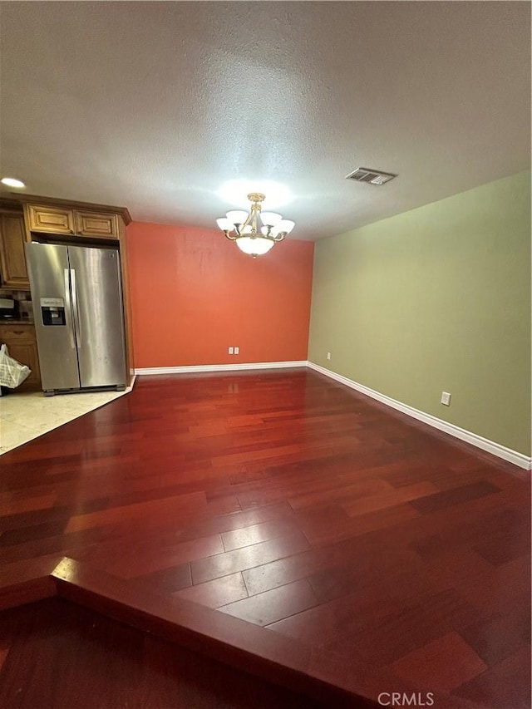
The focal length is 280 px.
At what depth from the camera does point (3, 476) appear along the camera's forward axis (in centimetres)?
198

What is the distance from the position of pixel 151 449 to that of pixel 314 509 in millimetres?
1450

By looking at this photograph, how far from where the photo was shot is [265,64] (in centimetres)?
132

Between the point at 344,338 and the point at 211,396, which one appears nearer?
the point at 211,396

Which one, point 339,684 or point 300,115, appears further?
point 300,115

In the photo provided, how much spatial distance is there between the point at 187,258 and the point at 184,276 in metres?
0.28

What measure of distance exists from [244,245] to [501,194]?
2.26 m

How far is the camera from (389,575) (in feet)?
4.56

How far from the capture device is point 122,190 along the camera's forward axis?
117 inches

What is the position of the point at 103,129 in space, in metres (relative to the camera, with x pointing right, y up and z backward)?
(-1.07, 1.48, -1.86)

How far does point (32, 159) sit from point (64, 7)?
167 centimetres

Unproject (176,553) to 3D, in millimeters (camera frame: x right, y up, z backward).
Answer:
(-464, -1032, -1470)

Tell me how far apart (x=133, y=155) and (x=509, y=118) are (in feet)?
8.20

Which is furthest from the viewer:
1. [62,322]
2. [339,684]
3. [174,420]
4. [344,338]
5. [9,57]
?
[344,338]

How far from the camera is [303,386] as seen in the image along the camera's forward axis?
14.3ft

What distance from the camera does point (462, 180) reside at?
2447 millimetres

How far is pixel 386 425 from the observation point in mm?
3090

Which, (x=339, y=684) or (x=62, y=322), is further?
(x=62, y=322)

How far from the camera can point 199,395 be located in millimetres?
3791

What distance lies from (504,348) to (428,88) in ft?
6.68

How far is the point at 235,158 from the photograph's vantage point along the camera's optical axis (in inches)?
85.4

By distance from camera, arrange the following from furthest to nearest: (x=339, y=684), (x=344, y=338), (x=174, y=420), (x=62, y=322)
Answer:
(x=344, y=338) → (x=62, y=322) → (x=174, y=420) → (x=339, y=684)

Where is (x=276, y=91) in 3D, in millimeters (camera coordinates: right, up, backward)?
(54, 1376, -1478)
